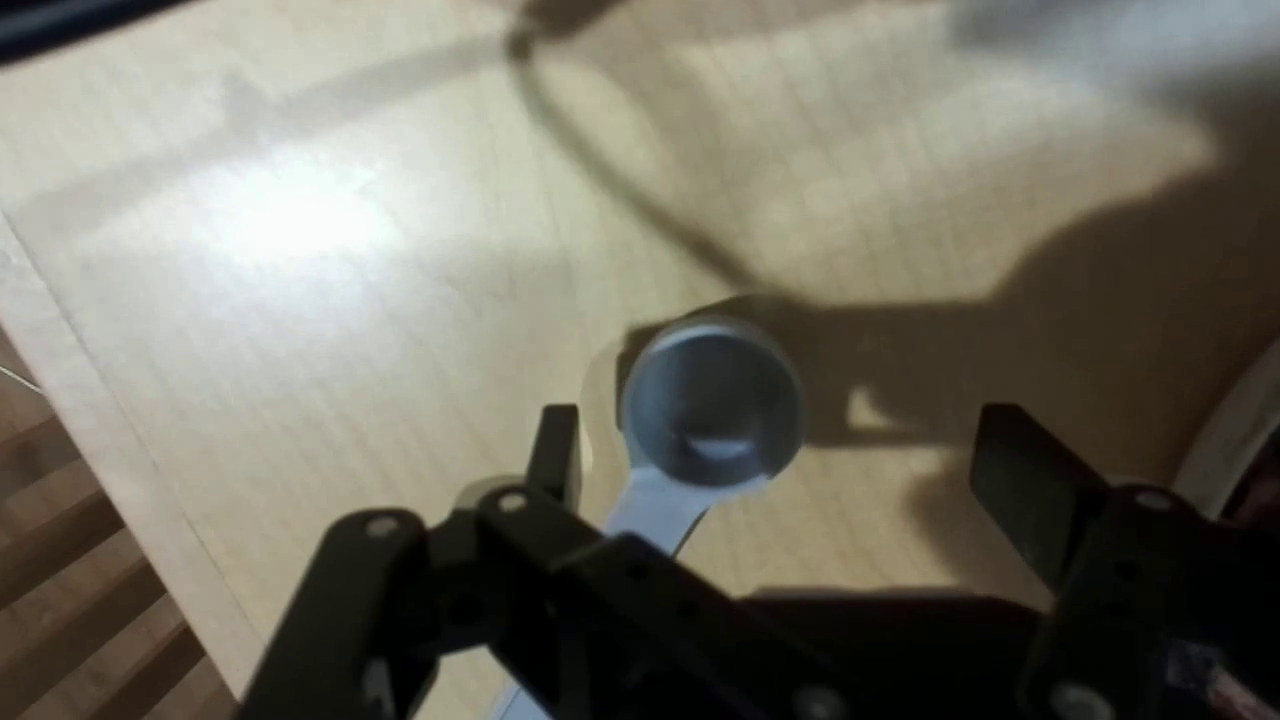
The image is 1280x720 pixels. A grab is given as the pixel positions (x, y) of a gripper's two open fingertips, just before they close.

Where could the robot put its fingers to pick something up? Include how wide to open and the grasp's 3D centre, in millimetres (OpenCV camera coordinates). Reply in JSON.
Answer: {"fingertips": [[580, 407], [838, 433]], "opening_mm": 63, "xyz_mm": [16, 14, 179]}

